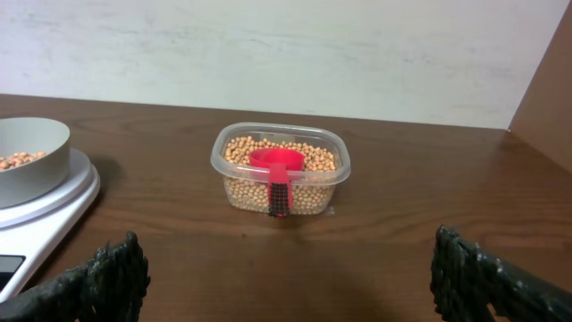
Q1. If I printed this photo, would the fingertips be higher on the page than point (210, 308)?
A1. Yes.

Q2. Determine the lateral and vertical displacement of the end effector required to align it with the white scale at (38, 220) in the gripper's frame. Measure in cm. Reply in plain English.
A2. The gripper should go 24.1 cm to the left and 10.1 cm down.

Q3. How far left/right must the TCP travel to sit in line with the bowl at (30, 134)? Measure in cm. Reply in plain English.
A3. 29.0 cm to the left.

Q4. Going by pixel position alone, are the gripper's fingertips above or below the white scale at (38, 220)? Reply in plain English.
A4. In the photo, the gripper's fingertips are below the white scale at (38, 220).

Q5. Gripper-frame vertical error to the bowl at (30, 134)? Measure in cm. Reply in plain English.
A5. The gripper's vertical error to the bowl at (30, 134), expressed in its own frame, is 3.9 cm down.

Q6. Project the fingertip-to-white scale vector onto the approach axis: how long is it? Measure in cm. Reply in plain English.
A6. About 15.8 cm along the axis.

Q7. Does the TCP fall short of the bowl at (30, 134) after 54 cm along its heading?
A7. no

